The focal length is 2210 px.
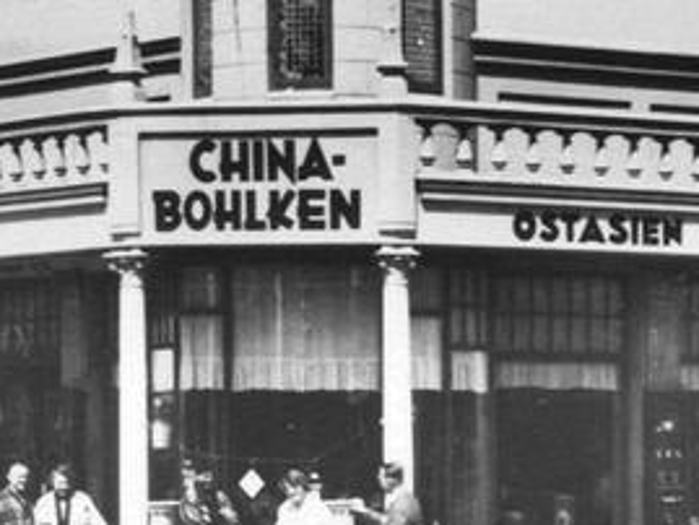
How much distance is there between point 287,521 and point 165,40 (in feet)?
21.4

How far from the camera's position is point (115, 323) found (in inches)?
887

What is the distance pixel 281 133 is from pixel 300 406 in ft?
8.83

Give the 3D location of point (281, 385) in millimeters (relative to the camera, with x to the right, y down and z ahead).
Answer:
(-623, 1136, 20463)

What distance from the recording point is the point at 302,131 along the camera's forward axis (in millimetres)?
19535

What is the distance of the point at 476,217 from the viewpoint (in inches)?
785

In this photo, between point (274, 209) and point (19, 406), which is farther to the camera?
point (19, 406)

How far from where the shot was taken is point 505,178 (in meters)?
20.0

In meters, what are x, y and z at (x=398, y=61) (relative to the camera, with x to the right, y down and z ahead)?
(0.45, -1.83, 20.10)

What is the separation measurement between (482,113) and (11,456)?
6.75m

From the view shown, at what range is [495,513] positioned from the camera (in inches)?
855

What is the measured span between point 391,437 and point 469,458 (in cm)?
241

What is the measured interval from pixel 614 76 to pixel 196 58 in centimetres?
464

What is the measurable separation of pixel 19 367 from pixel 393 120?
19.7 ft

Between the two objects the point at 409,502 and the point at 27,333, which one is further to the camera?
the point at 27,333

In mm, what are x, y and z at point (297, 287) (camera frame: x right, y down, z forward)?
(-479, 227, 20445)

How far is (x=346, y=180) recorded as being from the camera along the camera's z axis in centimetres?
1953

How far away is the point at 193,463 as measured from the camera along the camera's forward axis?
20539 mm

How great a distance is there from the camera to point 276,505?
812 inches

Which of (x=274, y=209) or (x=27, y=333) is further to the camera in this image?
(x=27, y=333)

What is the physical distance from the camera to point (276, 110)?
766 inches
